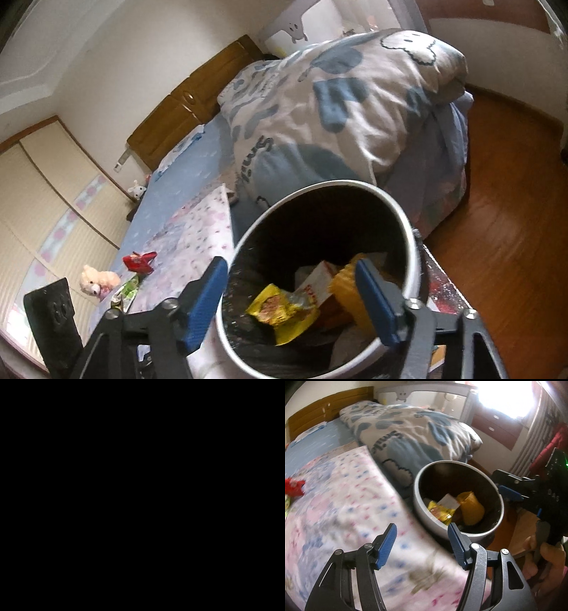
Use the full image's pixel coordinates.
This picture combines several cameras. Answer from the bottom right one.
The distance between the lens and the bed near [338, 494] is 17.6 centimeters.
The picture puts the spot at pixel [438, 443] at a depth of 36.3 centimeters.
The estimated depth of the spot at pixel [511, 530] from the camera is 87.7 centimeters.
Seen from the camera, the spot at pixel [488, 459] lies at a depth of 124.4 centimeters.
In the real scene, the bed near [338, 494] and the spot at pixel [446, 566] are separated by 23.3 centimeters, point to point.
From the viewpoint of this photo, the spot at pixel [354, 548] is 12.4 centimeters away.
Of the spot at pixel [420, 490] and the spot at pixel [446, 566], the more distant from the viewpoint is the spot at pixel [420, 490].
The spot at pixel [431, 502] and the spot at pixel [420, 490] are 3.4 centimeters apart.
